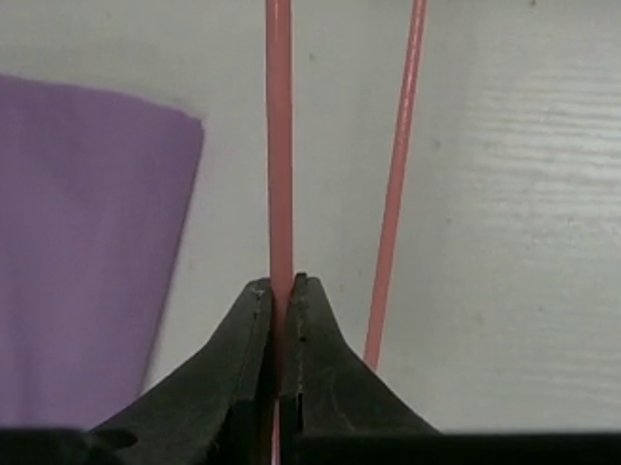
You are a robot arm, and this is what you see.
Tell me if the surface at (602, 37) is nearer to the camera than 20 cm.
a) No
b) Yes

a

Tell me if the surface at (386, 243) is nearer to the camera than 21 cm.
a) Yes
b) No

b

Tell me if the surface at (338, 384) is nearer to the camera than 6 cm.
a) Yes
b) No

b

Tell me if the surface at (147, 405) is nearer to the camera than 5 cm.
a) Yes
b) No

b

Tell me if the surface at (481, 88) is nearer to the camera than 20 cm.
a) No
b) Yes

a

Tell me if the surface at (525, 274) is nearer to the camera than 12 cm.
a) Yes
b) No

b

